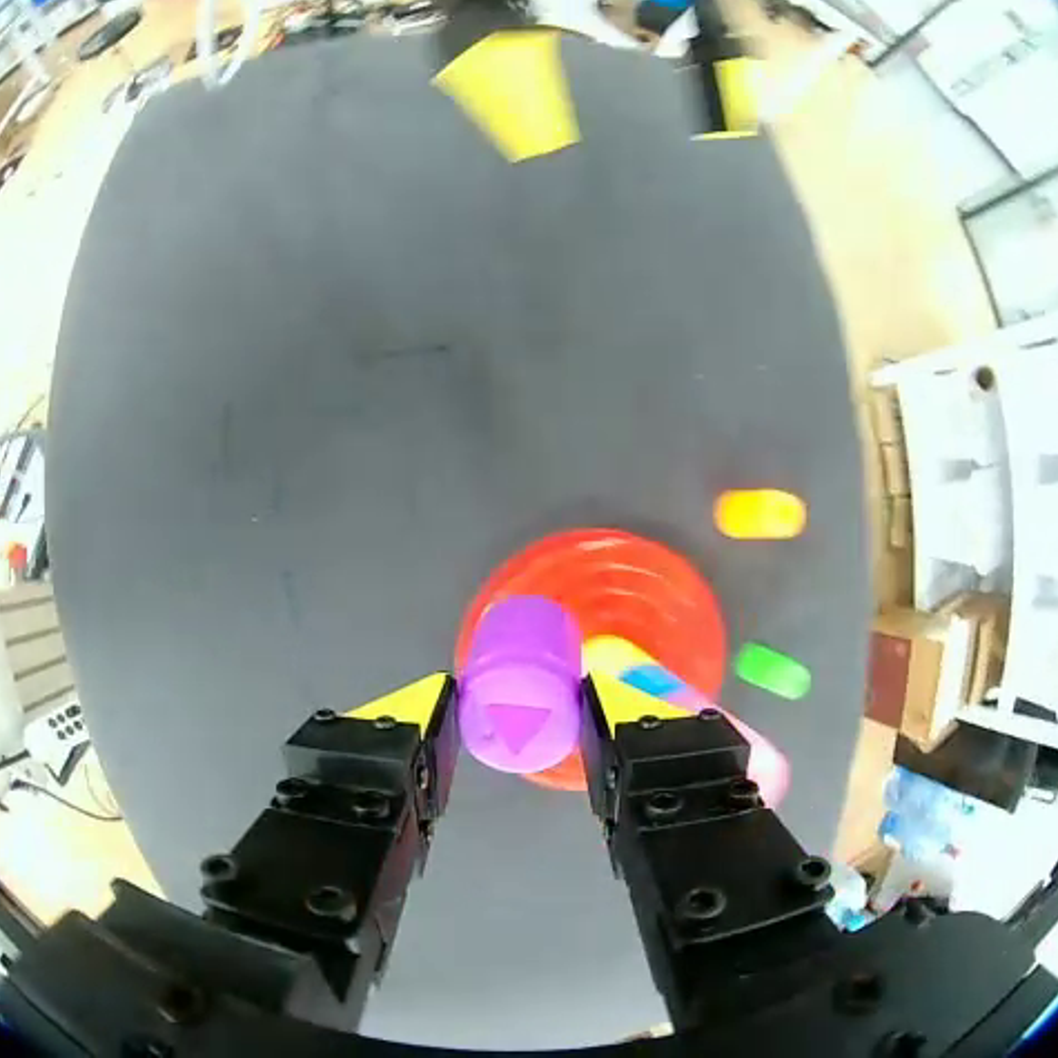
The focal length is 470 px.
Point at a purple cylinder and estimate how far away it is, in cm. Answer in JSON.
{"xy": [520, 707], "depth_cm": 9.9}
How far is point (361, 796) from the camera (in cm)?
6.5
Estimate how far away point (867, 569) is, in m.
0.332
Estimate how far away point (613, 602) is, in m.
0.269
